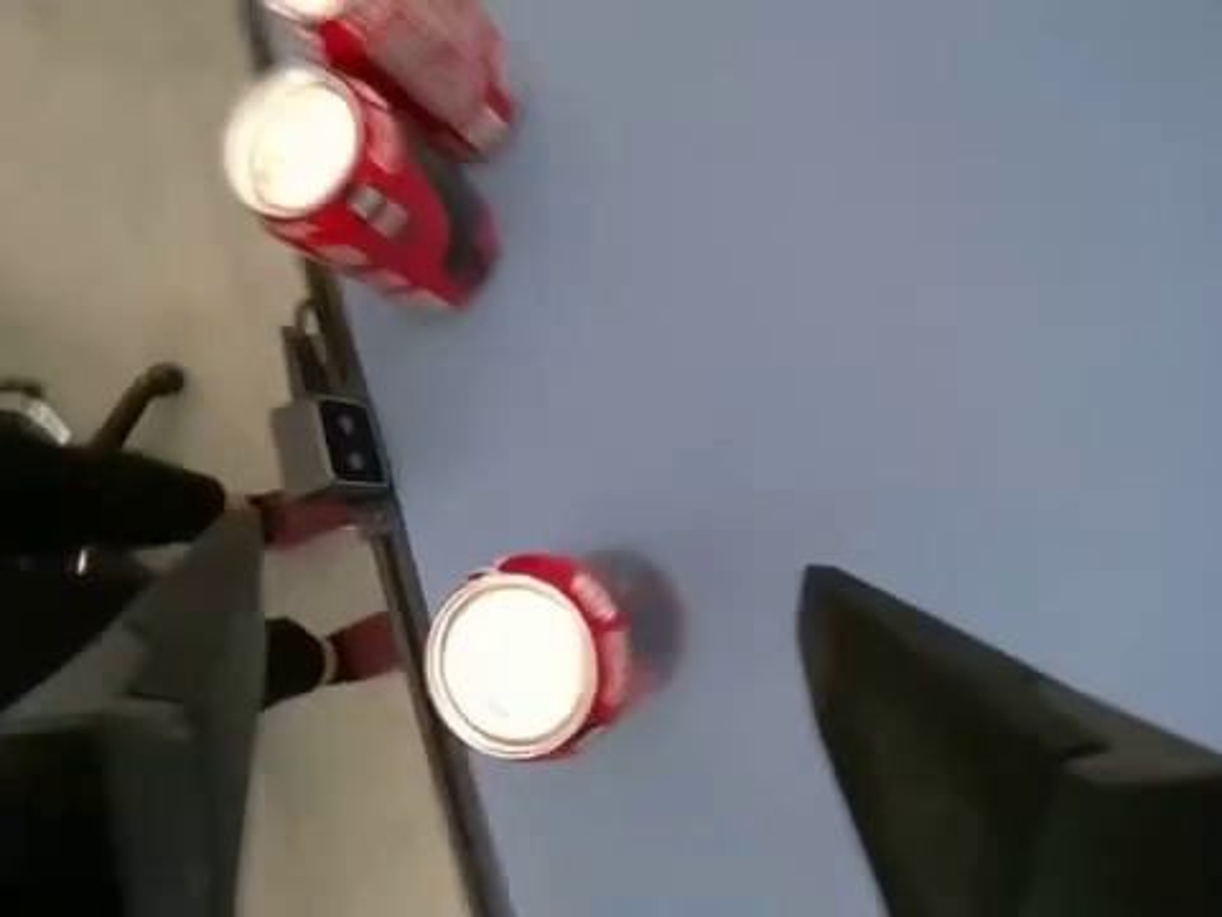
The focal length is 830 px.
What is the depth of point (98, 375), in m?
1.550
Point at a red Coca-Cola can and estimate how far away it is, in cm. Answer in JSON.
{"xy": [352, 192], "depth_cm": 28.8}
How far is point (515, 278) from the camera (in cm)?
38.3
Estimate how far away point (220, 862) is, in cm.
7.4
